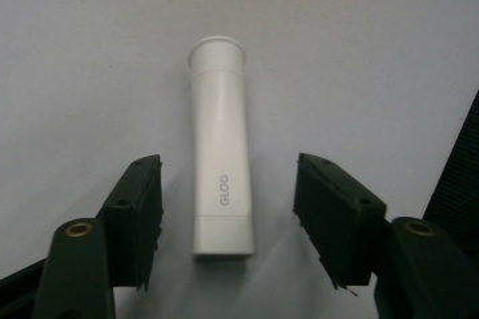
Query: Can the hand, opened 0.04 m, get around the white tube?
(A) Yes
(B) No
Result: A
